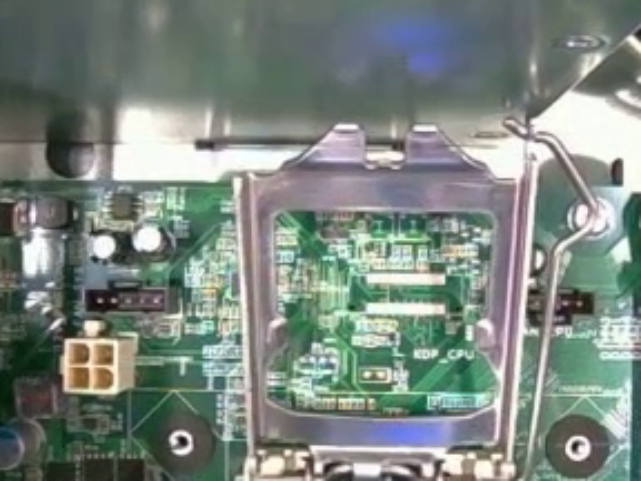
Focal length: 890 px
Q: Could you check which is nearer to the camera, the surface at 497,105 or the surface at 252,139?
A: the surface at 497,105
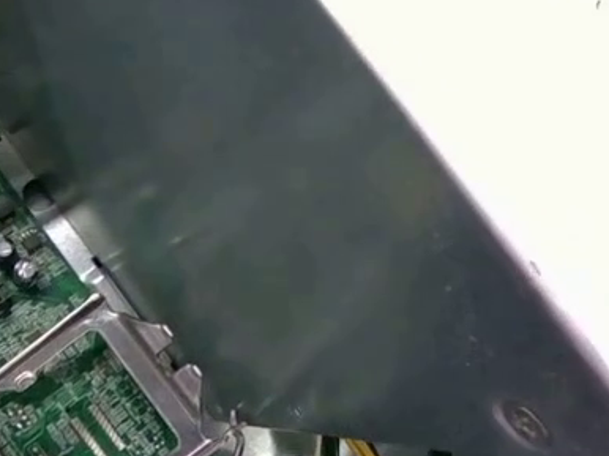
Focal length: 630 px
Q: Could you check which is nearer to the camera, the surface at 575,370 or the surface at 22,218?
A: the surface at 575,370
